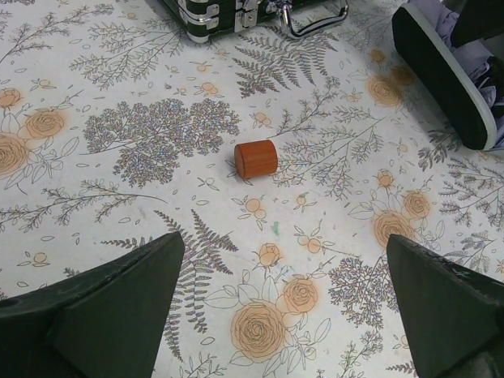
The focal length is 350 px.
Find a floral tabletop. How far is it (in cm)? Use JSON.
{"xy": [105, 203], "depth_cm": 26.5}
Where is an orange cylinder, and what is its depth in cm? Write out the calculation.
Pixel: (257, 159)
Edge pixels: (235, 162), (277, 156)
Apparent size = √((277 - 235)² + (162 - 156)²) = 42 px
True size ≈ 3.5 cm
Depth = focal length × true size / apparent size = 350 × 3.5 / 42 = 29.2 cm
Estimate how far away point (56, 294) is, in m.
0.08
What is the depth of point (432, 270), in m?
0.10
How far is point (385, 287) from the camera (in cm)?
28.6
